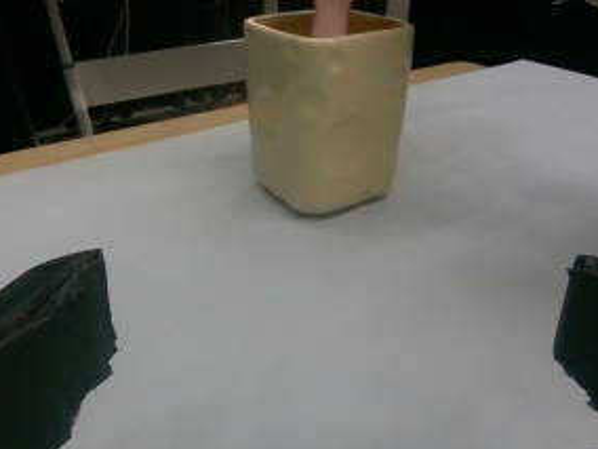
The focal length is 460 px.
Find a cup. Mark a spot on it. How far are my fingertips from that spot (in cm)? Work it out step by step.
Where the fingertips would meet: at (329, 284), depth ≈ 11.4 cm
Cup: at (325, 83), depth ≈ 24.6 cm
Ahead = object depth - fingertip depth = 24.6 - 11.4 = 13.2 cm
Right of the fingertips ≈ 0.9 cm
Down from the fingertips ≈ -9.9 cm
Straight-line distance = √(ahead² + right² + down²) = √(13.2² + 0.9² + (-9.9)²) = 16.5 cm
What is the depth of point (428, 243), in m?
0.28
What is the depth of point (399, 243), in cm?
28.1
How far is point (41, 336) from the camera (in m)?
0.07
